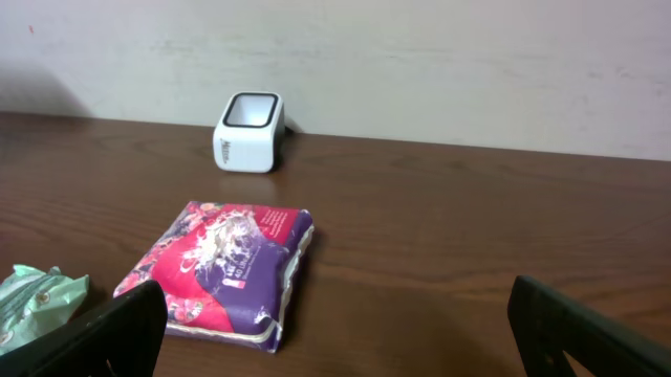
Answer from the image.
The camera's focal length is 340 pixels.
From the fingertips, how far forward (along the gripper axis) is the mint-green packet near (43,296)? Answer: About 5.0 inches.
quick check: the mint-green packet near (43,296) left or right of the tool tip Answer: For the mint-green packet near (43,296), it's left.
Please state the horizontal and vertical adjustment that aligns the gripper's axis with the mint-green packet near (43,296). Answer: It's 8.7 inches left and 4.4 inches down.
